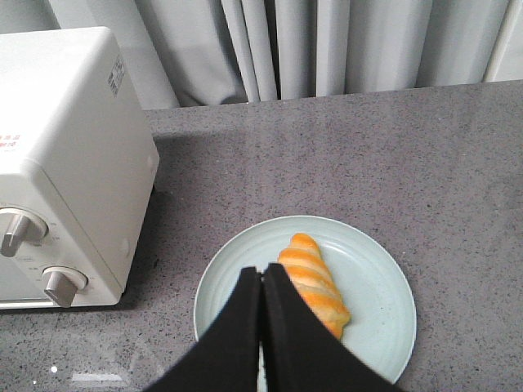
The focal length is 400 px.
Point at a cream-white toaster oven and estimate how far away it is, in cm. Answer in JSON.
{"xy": [78, 154], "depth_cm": 31.6}
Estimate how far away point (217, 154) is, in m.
0.564
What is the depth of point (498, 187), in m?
0.475
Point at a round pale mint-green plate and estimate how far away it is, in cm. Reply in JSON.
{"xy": [371, 282], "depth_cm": 40.1}
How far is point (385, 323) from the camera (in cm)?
37.1
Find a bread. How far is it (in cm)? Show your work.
Position in the image: (309, 273)
Opposite edges: (290, 241), (345, 324)
Size in pixels = √((345 − 290)² + (324 − 241)²) = 100 px
Real size ≈ 9.9 cm
Distance from the camera = focal length × real size / size in pixels = 400 × 9.9 / 100 = 39.6 cm
